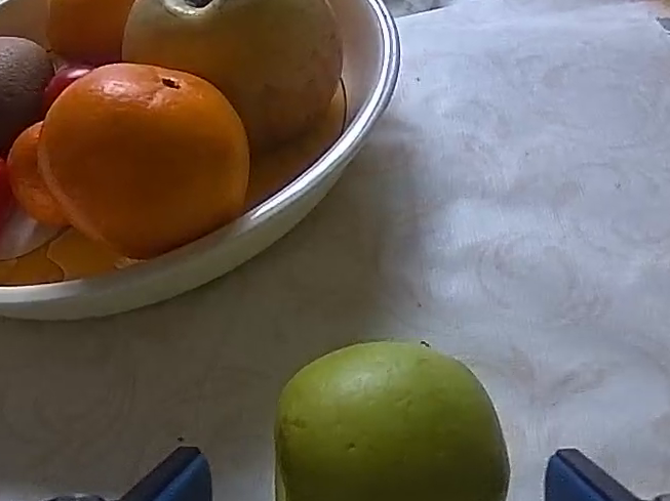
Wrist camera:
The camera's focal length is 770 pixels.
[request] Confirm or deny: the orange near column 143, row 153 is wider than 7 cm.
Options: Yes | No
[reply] No
